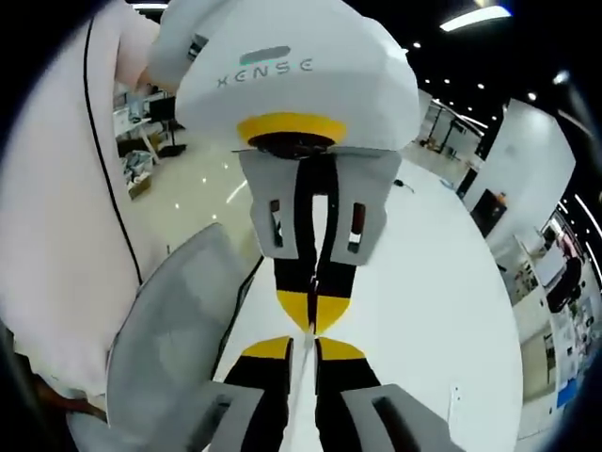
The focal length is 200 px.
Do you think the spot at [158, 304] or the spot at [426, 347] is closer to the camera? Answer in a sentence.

Of the spot at [158, 304] and the spot at [426, 347], the one in front from the camera's view is the spot at [158, 304].

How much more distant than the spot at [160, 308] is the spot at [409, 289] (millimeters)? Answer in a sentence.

The spot at [409, 289] is farther from the camera than the spot at [160, 308] by 257 mm.

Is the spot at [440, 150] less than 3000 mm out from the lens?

No.

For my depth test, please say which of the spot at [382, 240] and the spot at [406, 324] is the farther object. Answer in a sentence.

Seen from the camera, of the spot at [382, 240] and the spot at [406, 324] the further one is the spot at [382, 240].

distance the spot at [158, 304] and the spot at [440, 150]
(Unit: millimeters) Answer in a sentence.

The Euclidean distance from the spot at [158, 304] to the spot at [440, 150] measures 6884 mm.

